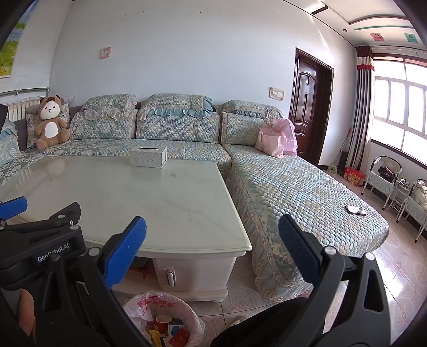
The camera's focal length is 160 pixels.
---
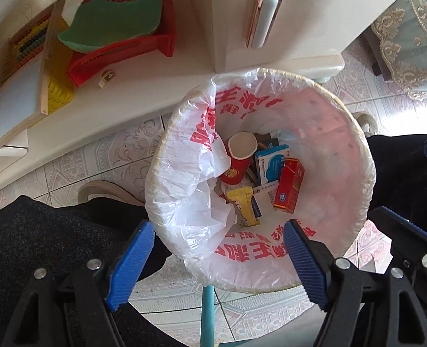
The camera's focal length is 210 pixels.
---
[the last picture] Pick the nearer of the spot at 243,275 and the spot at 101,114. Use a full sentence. In the depth comparison of the spot at 243,275 and the spot at 101,114, the closer one is the spot at 243,275.
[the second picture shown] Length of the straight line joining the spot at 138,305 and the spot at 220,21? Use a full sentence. In the real scene, the spot at 138,305 and the spot at 220,21 are separated by 25.4 inches, point to point.
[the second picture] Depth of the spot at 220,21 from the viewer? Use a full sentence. From the lens, the spot at 220,21 is about 7.4 inches away.
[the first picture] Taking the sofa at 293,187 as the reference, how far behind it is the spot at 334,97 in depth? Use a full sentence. The camera's distance to the spot at 334,97 is greater than its distance to the sofa at 293,187 by 51.3 inches.
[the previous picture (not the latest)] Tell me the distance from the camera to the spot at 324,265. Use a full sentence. Relative to the camera, the spot at 324,265 sits at a depth of 2.5 inches.
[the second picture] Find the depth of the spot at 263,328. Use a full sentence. Along the camera's viewing axis, the spot at 263,328 is 18.0 inches out.
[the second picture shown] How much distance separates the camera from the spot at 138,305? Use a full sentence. The spot at 138,305 is at a depth of 18.3 inches.
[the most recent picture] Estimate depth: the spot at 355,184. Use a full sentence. The image puts the spot at 355,184 at a depth of 8.3 inches.
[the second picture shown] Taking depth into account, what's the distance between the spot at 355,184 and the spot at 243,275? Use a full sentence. The estimated distance from the spot at 243,275 to the spot at 355,184 is 6.9 inches.
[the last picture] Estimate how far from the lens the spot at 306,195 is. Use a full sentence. The estimated depth of the spot at 306,195 from the camera is 13.0 inches.
